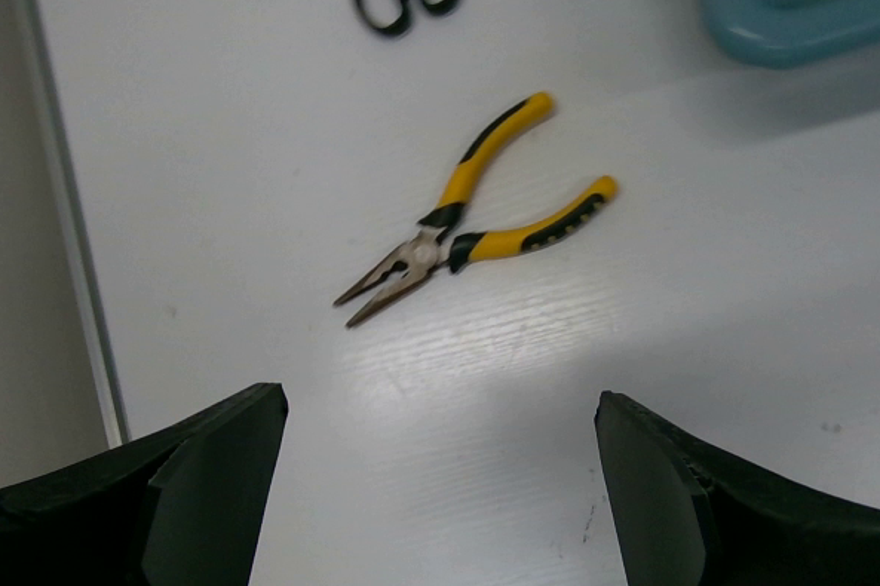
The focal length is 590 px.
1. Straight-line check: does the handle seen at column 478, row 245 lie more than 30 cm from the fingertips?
nope
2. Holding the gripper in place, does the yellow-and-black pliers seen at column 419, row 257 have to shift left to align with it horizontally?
nope
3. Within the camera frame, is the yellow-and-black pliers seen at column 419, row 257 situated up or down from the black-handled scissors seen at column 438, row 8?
down
